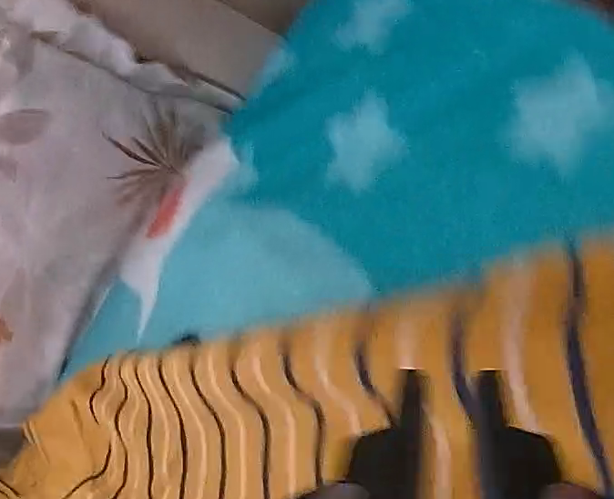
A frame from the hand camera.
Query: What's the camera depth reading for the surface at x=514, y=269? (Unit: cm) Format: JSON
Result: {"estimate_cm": 20.1}
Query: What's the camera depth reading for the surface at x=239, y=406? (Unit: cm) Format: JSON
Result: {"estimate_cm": 27.9}
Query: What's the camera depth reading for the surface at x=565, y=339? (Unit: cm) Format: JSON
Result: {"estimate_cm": 17.3}
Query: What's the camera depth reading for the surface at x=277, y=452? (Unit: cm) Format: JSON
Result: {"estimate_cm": 25.4}
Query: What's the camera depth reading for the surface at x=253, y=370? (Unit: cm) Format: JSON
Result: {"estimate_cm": 27.5}
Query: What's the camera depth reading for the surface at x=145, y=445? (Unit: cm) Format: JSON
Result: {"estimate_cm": 35.1}
